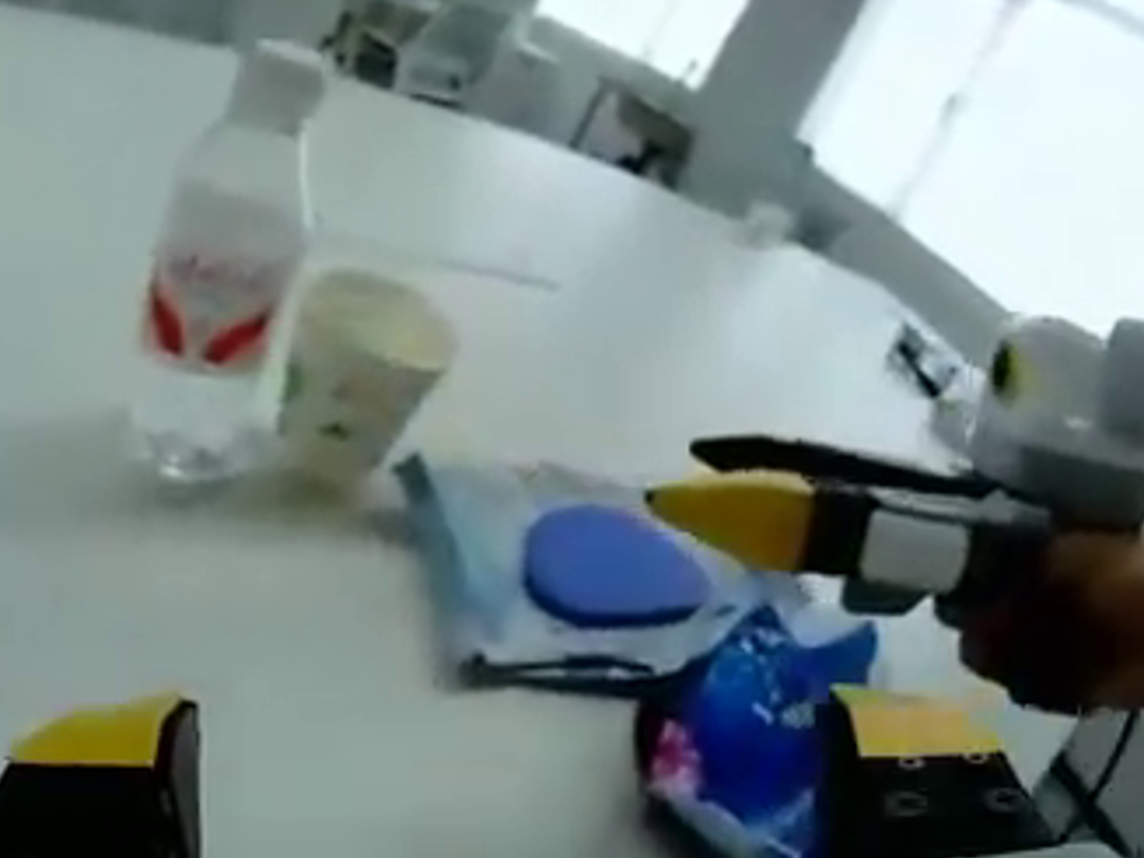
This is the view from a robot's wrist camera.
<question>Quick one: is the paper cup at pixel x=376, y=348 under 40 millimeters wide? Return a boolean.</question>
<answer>false</answer>
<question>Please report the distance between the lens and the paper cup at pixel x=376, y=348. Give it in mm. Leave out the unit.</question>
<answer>285</answer>
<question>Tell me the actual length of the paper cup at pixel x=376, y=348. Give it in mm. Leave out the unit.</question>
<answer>94</answer>
